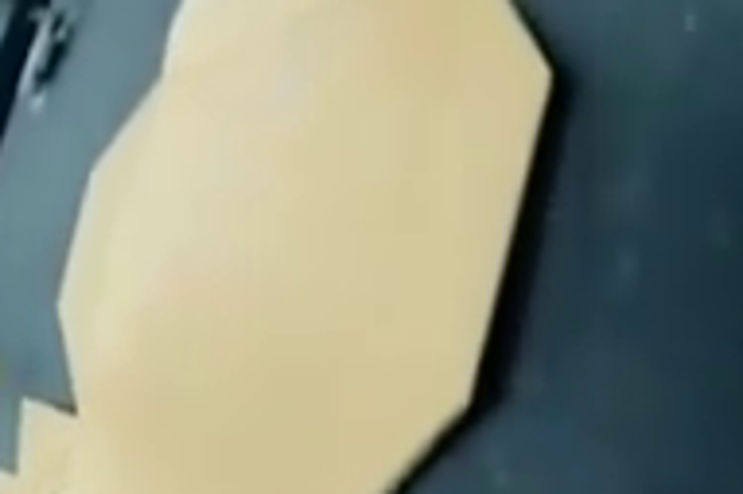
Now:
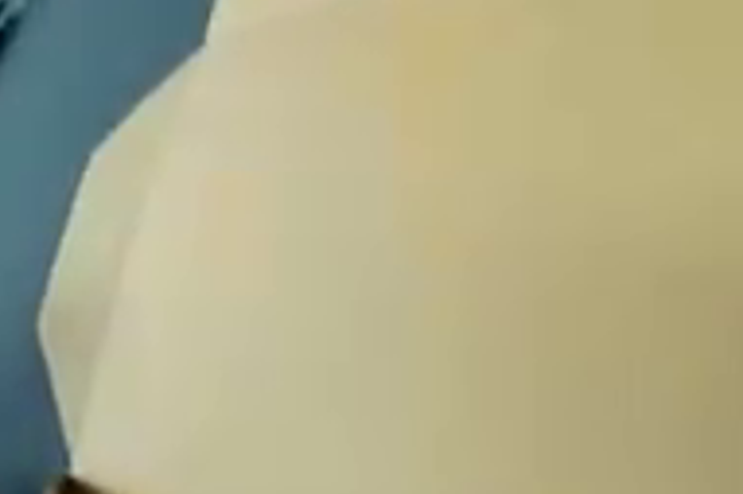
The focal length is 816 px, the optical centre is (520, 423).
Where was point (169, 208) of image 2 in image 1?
[133, 214]
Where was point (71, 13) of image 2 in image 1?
[106, 26]
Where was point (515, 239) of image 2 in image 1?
[278, 242]
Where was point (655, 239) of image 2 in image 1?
[336, 239]
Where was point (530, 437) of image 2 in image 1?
[269, 385]
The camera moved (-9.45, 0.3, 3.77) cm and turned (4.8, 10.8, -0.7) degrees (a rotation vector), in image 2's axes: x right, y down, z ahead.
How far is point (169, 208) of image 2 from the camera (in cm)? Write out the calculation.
Same point in image 1: (133, 214)
Lens distortion: too large to triangulate
Estimated depth ~ 21.2 cm
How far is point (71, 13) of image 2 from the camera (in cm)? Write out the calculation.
Same point in image 1: (106, 26)
Lens distortion: too large to triangulate
Estimated depth ~ 33.3 cm
